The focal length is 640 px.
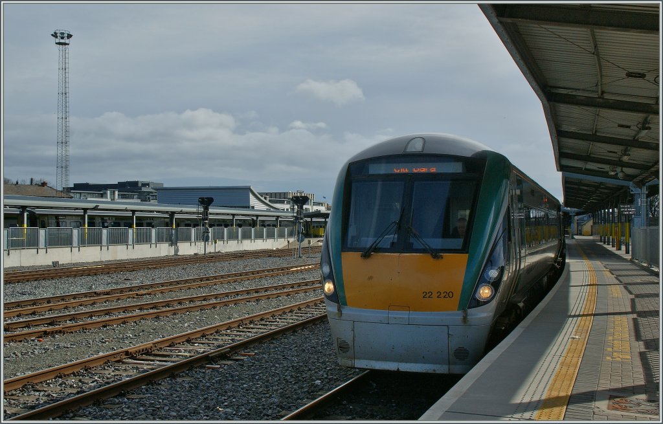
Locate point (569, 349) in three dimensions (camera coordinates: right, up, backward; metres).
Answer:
(2.97, -1.72, -7.92)

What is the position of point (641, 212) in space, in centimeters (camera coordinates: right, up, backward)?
(1378, -3, -2819)

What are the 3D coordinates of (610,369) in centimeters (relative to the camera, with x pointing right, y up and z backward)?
(302, -171, -688)

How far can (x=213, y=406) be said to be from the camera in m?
7.00

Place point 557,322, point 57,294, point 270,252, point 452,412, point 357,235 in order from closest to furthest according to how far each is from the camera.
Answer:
point 452,412 < point 357,235 < point 557,322 < point 57,294 < point 270,252

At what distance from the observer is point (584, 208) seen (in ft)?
235

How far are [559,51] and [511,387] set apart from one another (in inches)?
322

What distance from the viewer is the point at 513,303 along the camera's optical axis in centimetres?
885

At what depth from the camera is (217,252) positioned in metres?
43.7

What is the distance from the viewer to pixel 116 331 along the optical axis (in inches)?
468

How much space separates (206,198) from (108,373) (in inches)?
1155

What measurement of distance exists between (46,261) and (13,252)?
6.19ft

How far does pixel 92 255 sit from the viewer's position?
3372 centimetres

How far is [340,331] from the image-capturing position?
7.52 meters

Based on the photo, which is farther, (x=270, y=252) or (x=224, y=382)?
(x=270, y=252)

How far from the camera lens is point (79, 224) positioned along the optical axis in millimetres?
43469

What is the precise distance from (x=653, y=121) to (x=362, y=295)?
12.0 metres

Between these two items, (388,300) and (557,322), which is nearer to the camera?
(388,300)

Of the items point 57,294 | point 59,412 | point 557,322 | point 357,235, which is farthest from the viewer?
point 57,294

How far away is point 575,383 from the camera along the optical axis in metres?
6.22

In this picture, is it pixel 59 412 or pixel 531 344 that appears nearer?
pixel 59 412

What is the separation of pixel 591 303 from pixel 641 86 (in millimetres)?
4683

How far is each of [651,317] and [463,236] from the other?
5.66 meters
